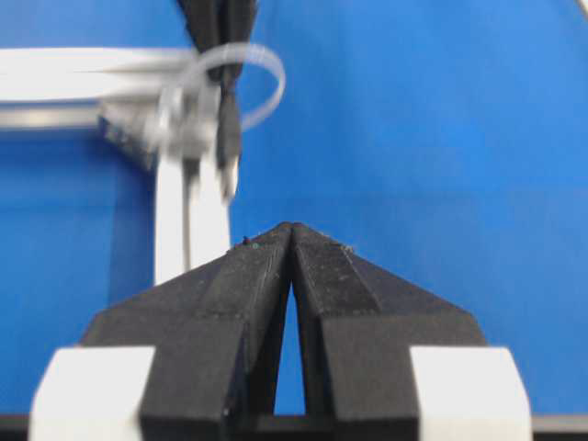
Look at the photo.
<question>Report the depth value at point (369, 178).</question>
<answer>297mm</answer>
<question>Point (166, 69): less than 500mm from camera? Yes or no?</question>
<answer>yes</answer>
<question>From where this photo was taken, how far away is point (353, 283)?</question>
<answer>93mm</answer>
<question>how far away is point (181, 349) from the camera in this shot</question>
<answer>70mm</answer>
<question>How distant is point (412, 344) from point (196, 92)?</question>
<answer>226mm</answer>
